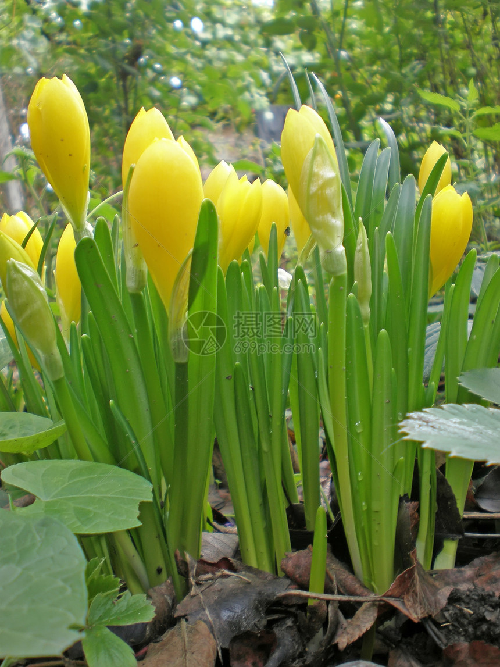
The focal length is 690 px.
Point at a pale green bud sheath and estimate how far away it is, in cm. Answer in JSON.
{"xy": [324, 204], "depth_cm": 18.7}
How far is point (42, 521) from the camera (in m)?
0.164
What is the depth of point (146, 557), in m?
0.211
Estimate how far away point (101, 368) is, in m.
0.218
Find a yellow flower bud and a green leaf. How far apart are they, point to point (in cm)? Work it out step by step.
Yellow flower bud: pixel (164, 209), depth ≈ 17.7 cm
Green leaf: pixel (120, 609), depth ≈ 18.4 cm
Offset across the image ≈ 10.7 cm
Depth offset = 18.4 - 17.7 = 0.7 cm
Distance = √(offset across the image² + depth offset²) = √(10.7² + 0.7²) = 10.7 cm
